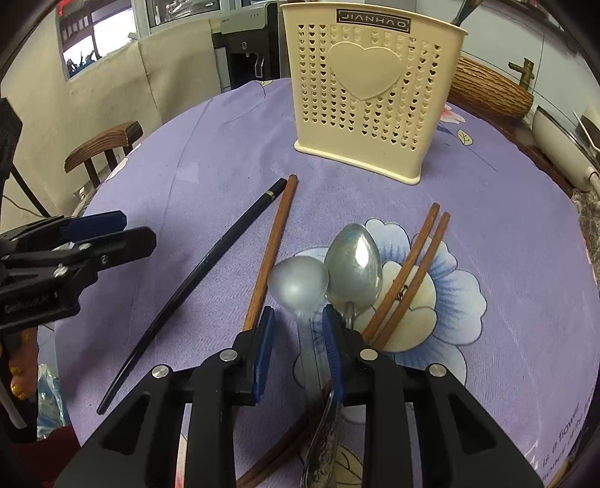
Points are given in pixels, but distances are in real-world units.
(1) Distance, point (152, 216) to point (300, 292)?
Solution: approximately 6in
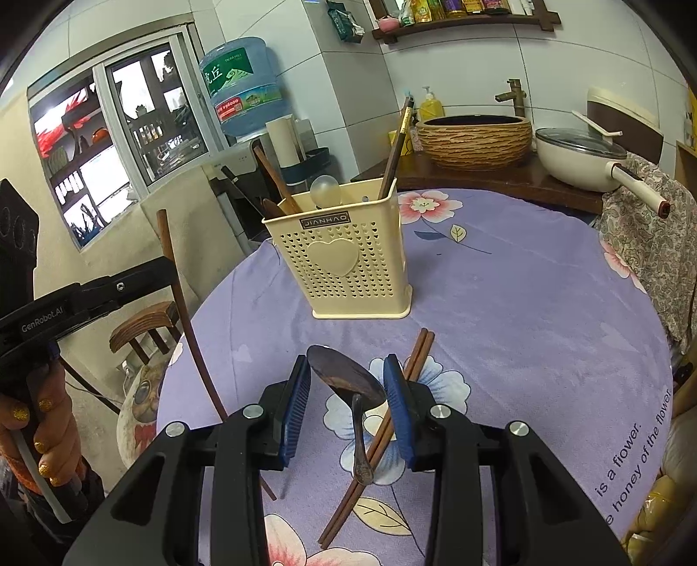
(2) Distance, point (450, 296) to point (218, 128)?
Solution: approximately 46in
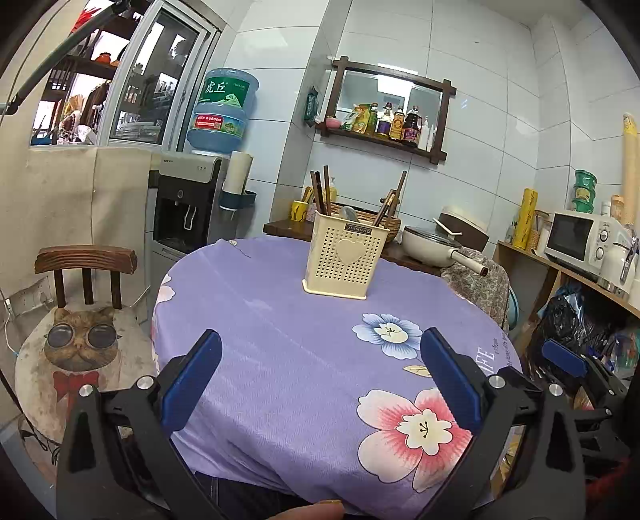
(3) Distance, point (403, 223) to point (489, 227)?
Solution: approximately 23in
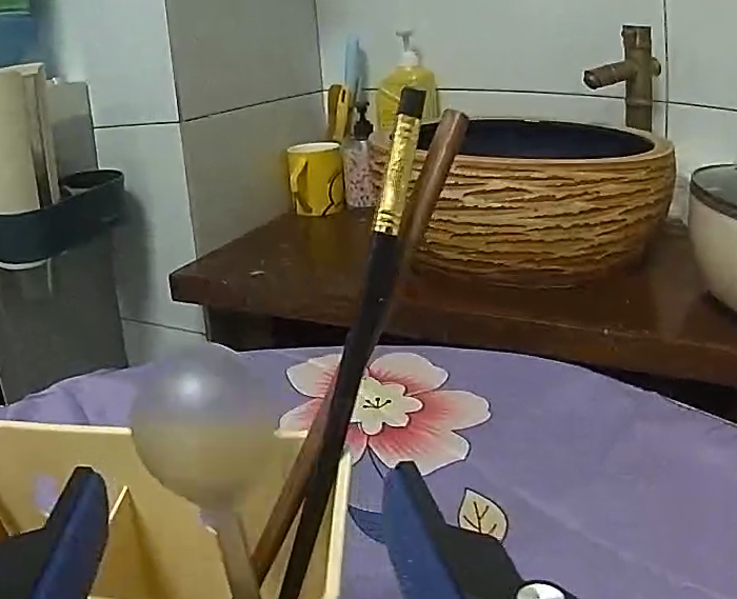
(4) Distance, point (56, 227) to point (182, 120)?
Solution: approximately 9in
